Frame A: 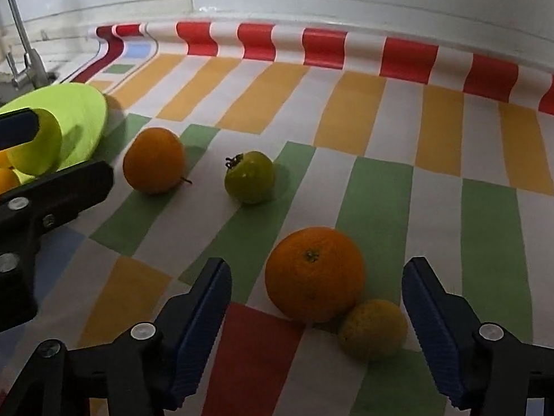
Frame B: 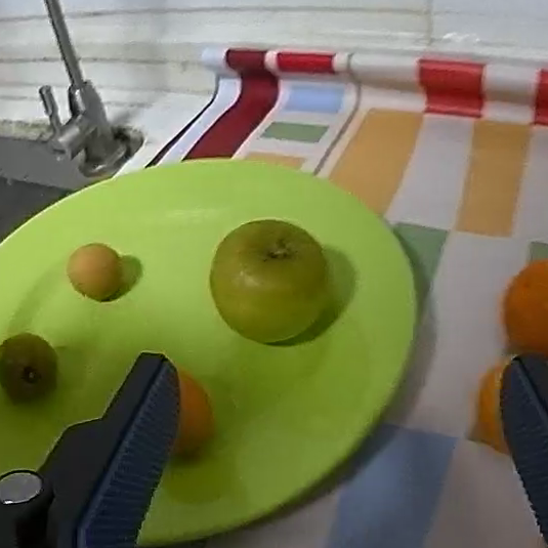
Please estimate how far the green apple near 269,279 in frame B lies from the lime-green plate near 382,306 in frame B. roughly 4.9 centimetres
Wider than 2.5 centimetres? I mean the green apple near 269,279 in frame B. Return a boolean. True
